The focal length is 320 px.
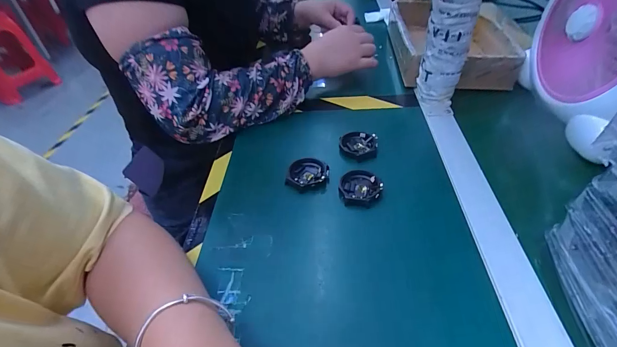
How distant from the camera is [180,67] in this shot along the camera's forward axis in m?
0.422

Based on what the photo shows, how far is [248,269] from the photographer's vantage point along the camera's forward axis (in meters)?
0.320

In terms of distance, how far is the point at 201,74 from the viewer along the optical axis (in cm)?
44.2

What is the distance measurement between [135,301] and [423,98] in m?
0.451

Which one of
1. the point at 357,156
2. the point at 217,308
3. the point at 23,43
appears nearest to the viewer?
the point at 217,308

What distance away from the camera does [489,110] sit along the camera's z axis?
55.5 centimetres

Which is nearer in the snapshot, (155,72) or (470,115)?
(155,72)

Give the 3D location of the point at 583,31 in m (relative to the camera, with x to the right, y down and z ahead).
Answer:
(0.330, -0.171, 0.388)

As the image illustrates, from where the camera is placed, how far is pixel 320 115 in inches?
20.31

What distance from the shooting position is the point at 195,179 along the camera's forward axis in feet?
2.007

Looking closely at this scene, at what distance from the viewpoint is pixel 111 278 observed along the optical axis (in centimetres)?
26.5

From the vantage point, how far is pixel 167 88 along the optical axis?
423mm

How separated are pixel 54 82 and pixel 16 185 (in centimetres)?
258.0

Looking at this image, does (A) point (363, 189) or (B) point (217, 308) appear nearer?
(B) point (217, 308)

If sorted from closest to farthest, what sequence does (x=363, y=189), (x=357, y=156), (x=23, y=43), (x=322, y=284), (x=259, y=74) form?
1. (x=322, y=284)
2. (x=363, y=189)
3. (x=357, y=156)
4. (x=259, y=74)
5. (x=23, y=43)

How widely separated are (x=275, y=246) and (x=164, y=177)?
38.6 cm

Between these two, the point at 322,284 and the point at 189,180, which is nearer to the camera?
the point at 322,284

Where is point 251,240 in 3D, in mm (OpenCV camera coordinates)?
(-61, 71, 345)

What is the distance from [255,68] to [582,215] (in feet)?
1.386

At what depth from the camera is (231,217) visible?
37.0 cm

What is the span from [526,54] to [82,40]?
67.6 centimetres

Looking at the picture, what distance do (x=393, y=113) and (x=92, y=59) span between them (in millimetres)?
489

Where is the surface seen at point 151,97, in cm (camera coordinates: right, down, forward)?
(-21.0, -10.2, 43.1)
